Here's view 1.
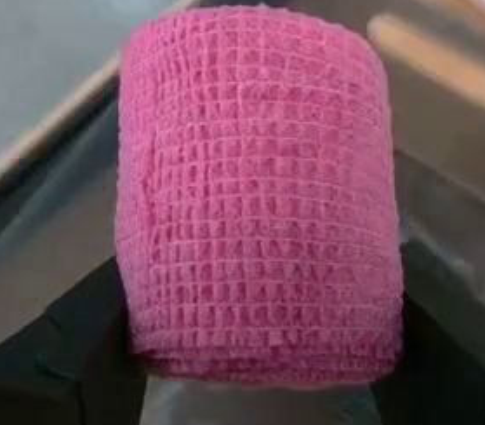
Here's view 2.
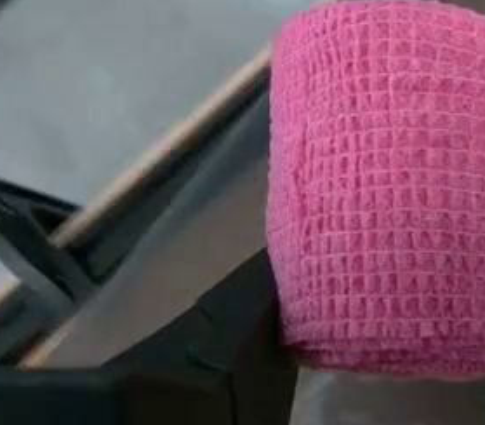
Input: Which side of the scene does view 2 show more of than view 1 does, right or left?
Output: Left.
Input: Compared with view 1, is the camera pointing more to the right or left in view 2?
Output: Left.
